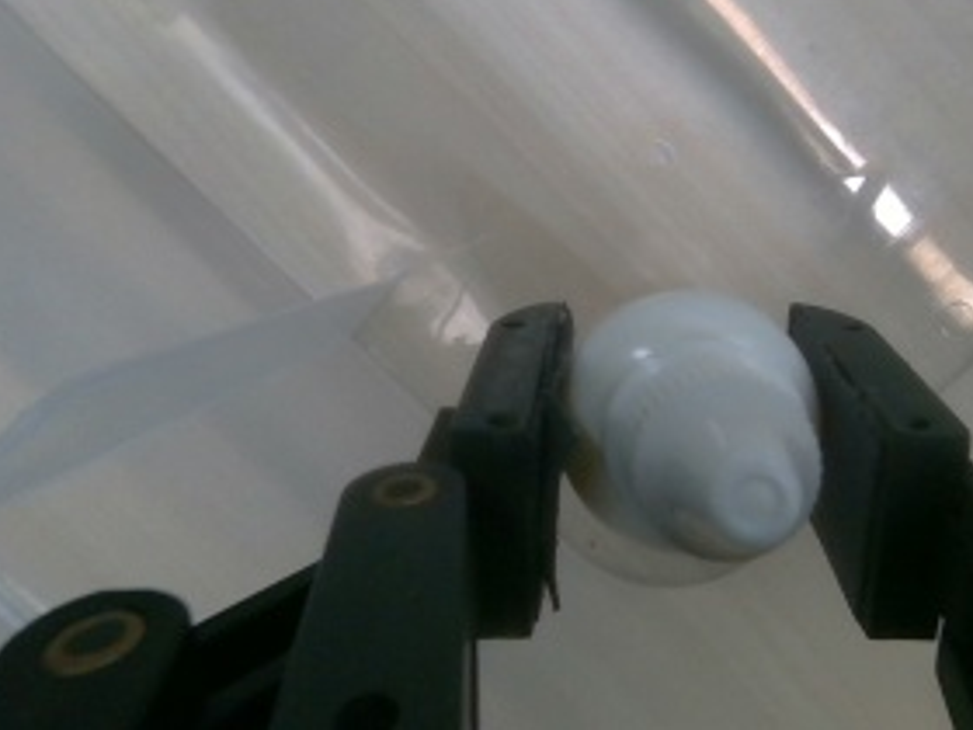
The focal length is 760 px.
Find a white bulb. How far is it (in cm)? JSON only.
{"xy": [689, 436], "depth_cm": 7.4}
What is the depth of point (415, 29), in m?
0.146
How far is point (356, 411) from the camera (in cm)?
16.0
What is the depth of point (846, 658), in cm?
16.6
